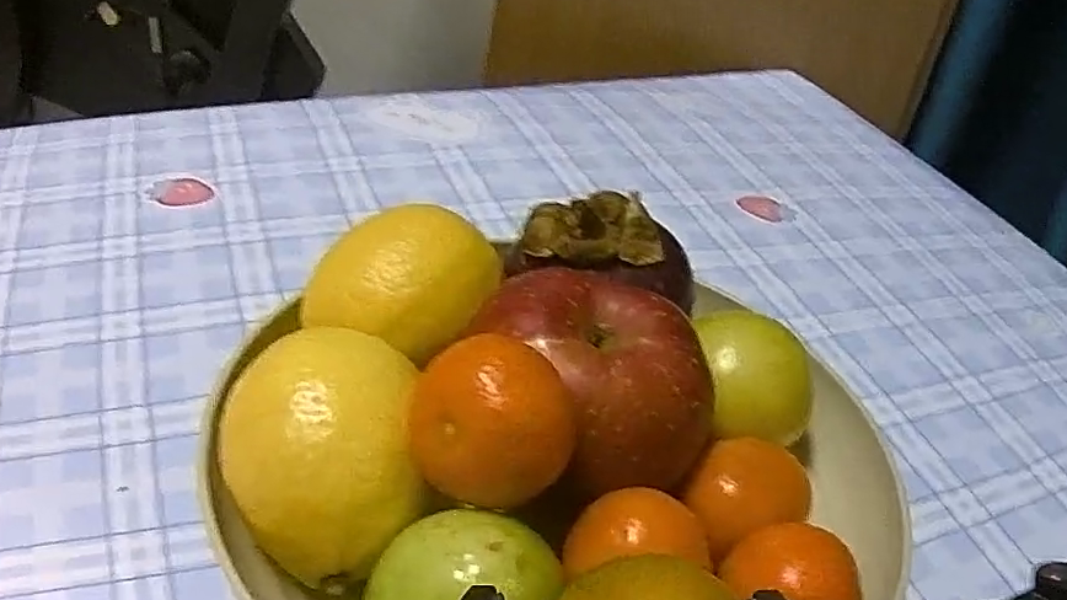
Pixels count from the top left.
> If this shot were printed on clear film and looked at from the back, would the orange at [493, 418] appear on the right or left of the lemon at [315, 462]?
Left.
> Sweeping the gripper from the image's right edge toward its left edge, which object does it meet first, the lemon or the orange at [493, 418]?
The orange.
